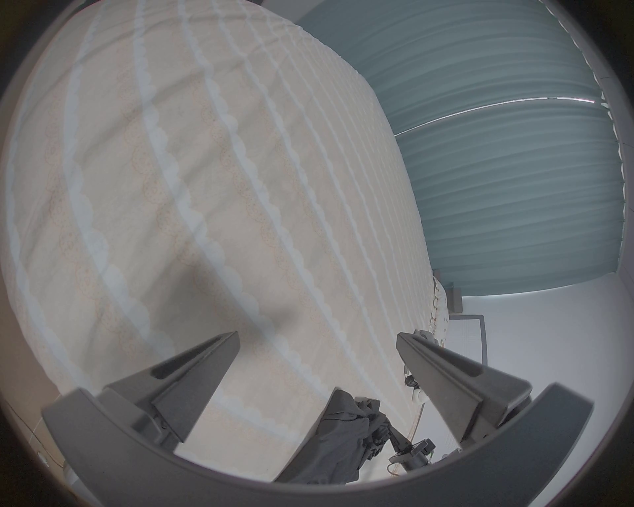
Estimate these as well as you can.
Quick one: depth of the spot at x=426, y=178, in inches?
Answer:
~47.7 inches
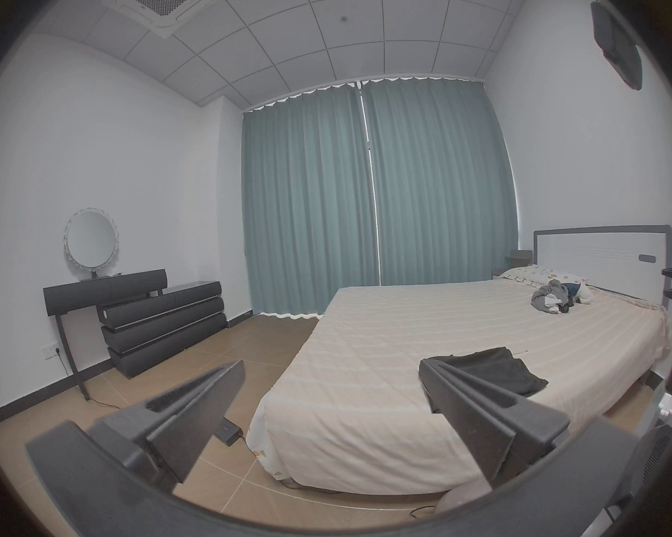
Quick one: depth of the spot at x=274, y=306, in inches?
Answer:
~92.5 inches
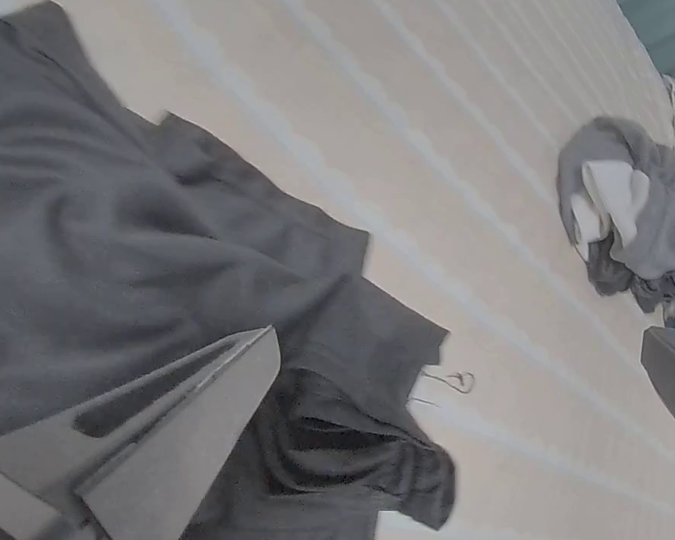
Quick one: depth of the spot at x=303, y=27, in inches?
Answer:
~9.3 inches
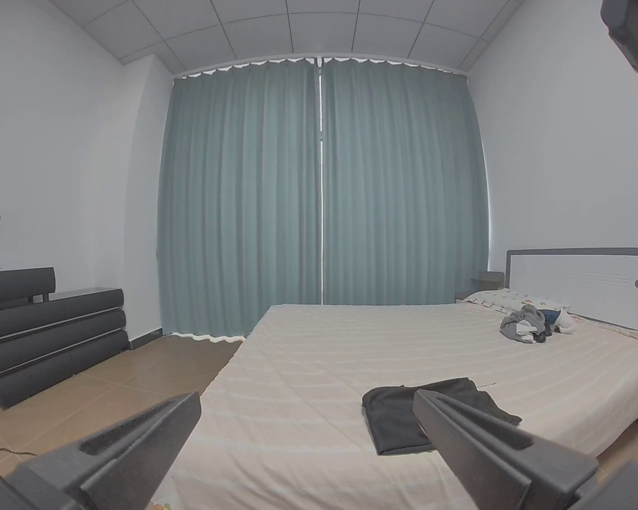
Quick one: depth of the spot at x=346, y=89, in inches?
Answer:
~83.1 inches
